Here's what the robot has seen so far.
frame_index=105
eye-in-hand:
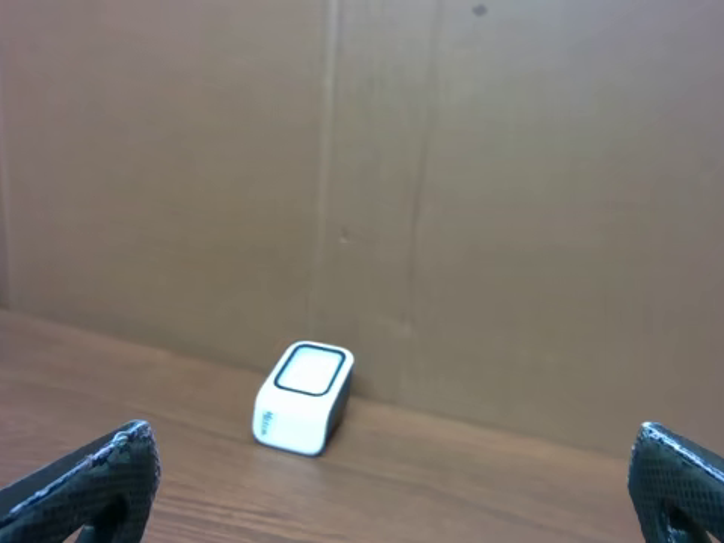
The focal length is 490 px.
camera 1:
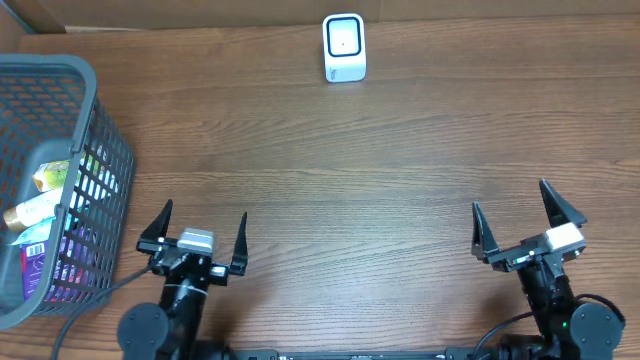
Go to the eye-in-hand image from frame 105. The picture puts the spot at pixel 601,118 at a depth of 21 inches.
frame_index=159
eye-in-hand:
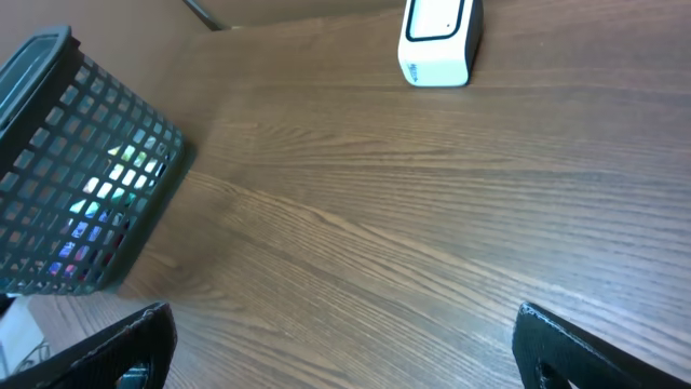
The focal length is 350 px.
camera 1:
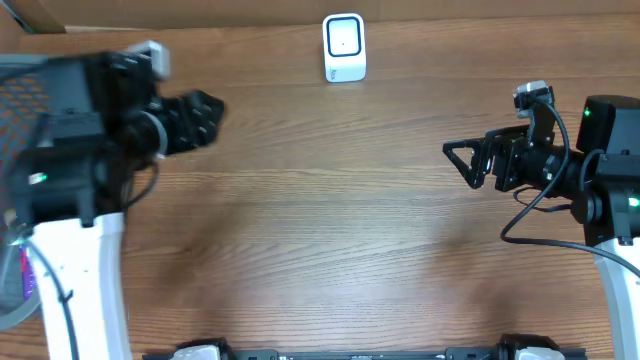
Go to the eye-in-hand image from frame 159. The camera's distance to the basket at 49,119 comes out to 20 inches.
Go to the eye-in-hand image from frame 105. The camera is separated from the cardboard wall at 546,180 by 23 inches.
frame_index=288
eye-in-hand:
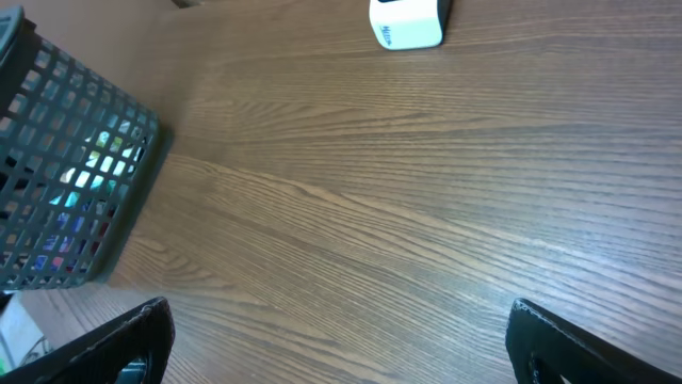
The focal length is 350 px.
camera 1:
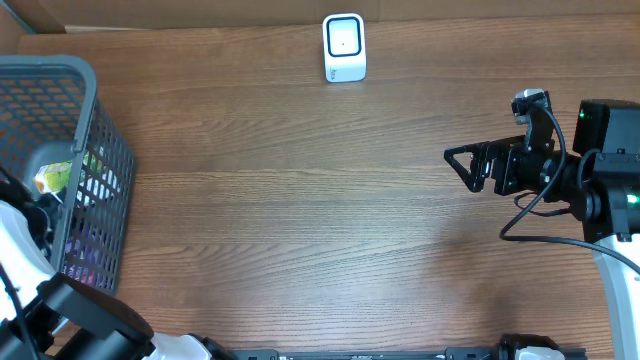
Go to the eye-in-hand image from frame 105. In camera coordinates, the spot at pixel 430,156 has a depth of 25 inches.
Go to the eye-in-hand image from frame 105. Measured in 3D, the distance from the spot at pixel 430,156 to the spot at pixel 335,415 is 14 inches.
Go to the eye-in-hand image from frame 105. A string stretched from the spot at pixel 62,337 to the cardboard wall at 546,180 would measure 31 inches.
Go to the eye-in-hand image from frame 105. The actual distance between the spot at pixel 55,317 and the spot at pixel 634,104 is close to 39 inches.
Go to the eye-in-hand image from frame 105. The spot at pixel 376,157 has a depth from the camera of 26 inches.
